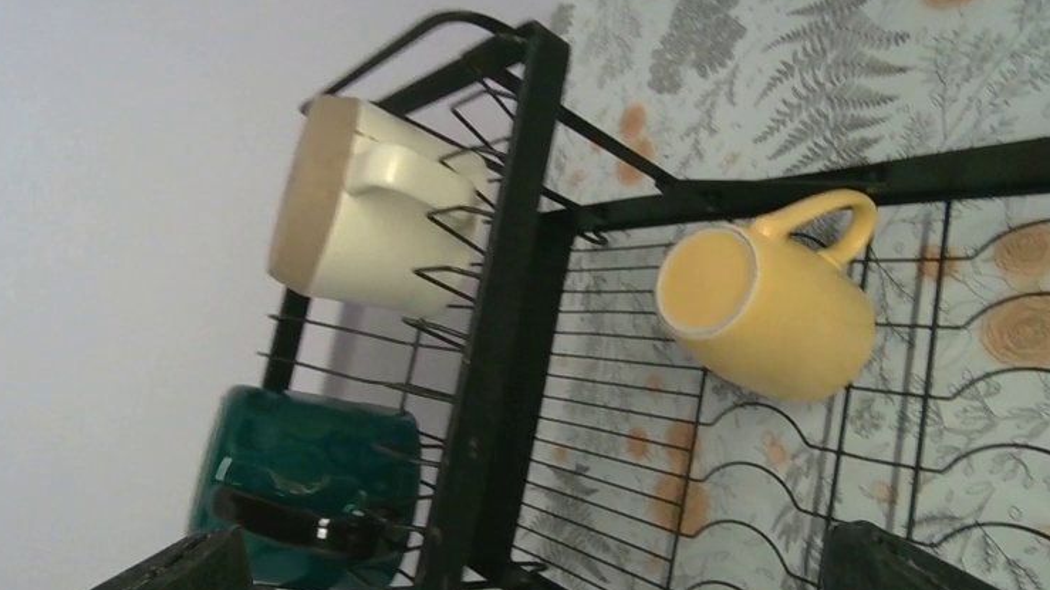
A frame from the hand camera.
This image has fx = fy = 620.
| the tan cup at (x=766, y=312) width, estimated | 4in |
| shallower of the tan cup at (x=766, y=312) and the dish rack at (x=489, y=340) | the dish rack |
